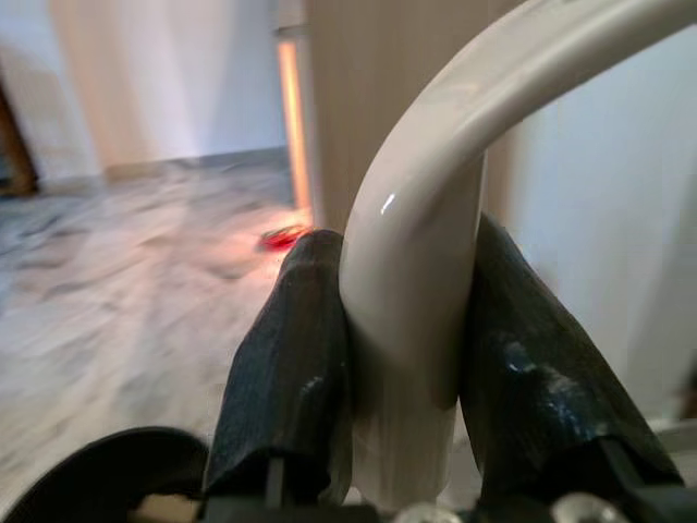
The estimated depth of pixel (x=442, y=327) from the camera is 6.7 cm.
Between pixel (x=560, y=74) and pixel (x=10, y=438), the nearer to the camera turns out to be pixel (x=560, y=74).
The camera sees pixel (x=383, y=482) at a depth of 8.3 cm.
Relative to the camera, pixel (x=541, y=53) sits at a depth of 7.5 cm.
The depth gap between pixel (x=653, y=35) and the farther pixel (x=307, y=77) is 74.7 cm.
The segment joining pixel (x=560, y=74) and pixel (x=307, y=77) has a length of 80.8 cm.
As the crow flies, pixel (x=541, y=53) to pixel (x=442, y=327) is 4.9 cm.
